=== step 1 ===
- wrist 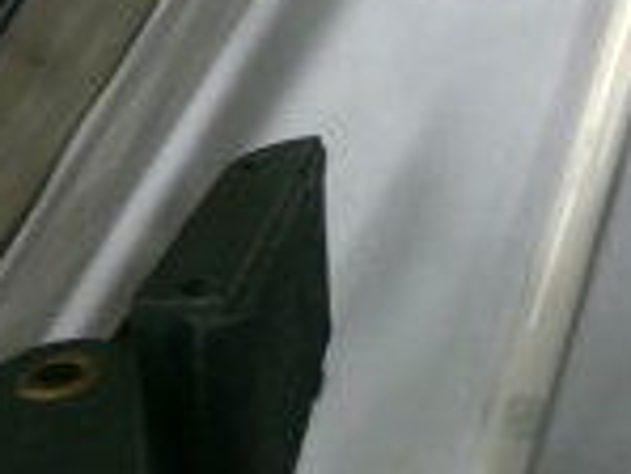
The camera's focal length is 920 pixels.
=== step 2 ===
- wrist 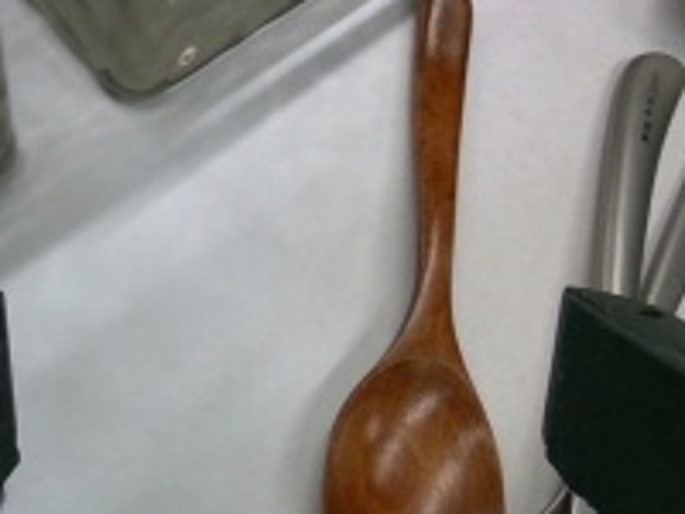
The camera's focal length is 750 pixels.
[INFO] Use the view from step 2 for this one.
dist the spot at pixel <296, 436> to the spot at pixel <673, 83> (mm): 163
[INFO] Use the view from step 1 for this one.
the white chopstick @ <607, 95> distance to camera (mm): 118
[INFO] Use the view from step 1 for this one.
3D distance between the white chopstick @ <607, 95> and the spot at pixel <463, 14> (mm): 23
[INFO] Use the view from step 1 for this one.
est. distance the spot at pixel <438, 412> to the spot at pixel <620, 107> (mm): 47
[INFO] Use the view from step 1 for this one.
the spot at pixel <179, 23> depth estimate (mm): 132
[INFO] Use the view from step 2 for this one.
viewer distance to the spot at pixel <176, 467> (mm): 162
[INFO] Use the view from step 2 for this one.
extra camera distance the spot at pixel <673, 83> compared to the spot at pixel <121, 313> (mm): 76
